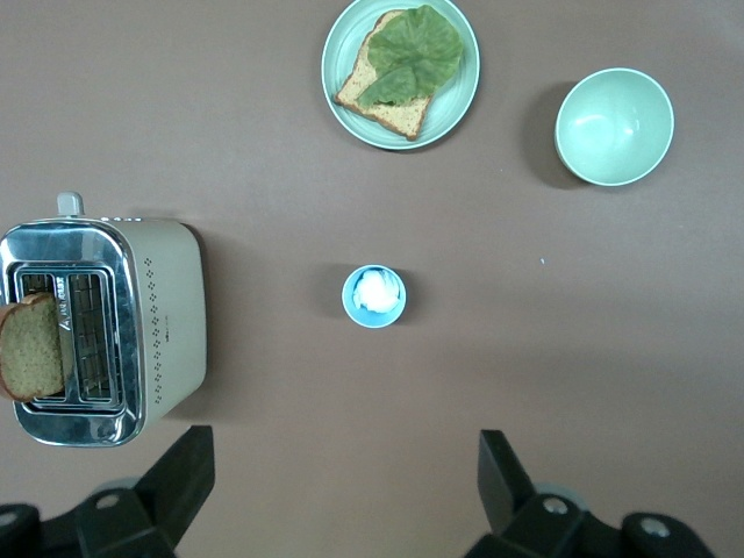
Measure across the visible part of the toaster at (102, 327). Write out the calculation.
Real size ~ 25.0 cm
Endpoints: (99, 219), (107, 445)
Apparent size = sqrt((107 - 99)**2 + (445 - 219)**2) = 226 px
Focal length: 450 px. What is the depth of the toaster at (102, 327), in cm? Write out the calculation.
Depth = focal length * real size / apparent size = 450 * 25.0 / 226 = 49.8 cm
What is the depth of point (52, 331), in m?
0.477
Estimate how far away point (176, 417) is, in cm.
67.6
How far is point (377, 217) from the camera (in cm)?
61.6
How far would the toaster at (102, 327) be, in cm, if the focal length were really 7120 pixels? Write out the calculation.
Depth = focal length * real size / apparent size = 7120 * 25.0 / 226 = 787.6 cm
